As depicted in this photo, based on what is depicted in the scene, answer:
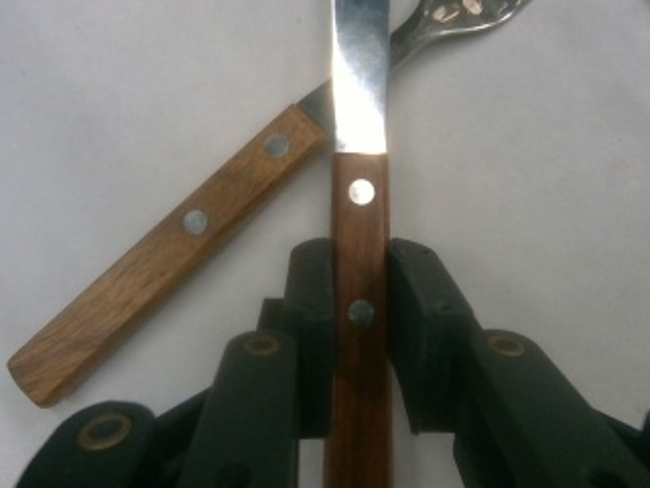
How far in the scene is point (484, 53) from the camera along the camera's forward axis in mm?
117

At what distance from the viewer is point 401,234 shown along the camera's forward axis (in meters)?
0.114

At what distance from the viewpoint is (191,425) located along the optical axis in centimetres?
6.4

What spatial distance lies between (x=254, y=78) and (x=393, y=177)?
48 mm

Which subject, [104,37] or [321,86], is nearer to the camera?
[321,86]

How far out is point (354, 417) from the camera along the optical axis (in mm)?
85

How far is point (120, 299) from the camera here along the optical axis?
10.6 centimetres

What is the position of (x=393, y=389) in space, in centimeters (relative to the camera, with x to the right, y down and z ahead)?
(1.4, 2.9, 8.9)

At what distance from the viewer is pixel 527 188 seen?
0.370ft

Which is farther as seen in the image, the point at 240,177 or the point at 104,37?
the point at 104,37

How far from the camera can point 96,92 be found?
4.96 inches

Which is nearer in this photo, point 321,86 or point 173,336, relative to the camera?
point 321,86

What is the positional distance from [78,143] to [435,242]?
103 mm

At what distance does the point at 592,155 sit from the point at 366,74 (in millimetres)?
64

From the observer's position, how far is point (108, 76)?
0.414ft

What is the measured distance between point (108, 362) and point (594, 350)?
0.123 metres

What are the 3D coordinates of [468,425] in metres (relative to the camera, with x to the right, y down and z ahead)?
(0.022, 0.028, 0.068)

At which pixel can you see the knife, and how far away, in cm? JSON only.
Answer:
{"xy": [358, 204], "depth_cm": 8.6}
